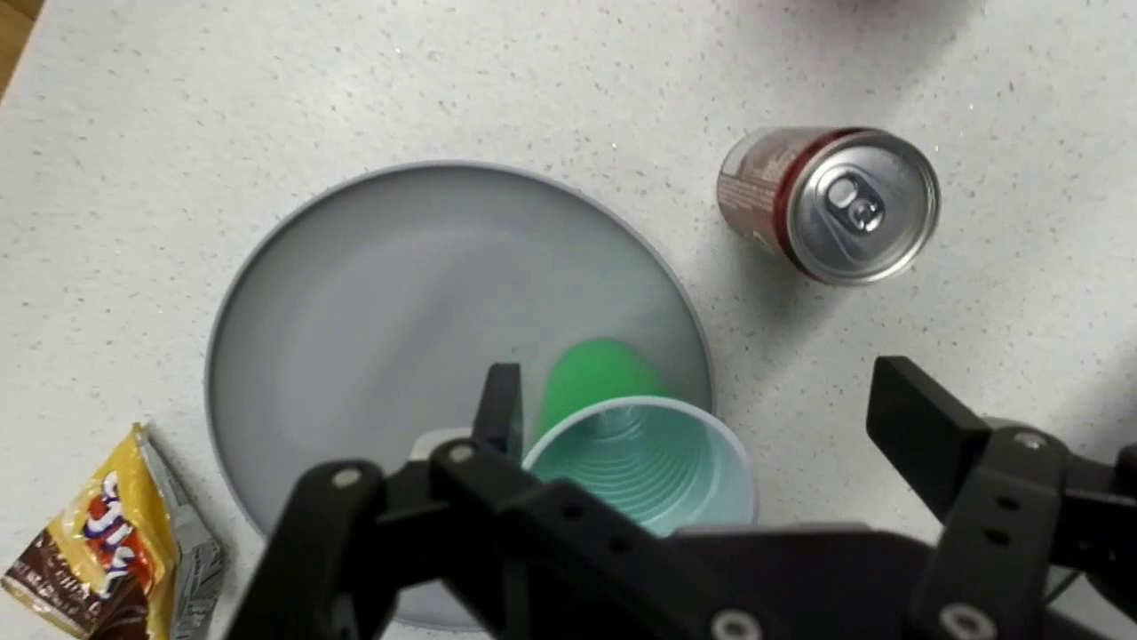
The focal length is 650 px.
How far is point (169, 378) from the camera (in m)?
0.347
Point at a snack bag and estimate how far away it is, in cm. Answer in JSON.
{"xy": [116, 572], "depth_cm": 31.8}
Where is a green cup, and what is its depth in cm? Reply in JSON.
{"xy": [601, 372], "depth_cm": 27.7}
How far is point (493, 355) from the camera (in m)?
0.345
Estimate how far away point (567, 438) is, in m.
0.354
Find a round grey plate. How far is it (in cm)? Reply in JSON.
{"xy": [448, 269], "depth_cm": 33.1}
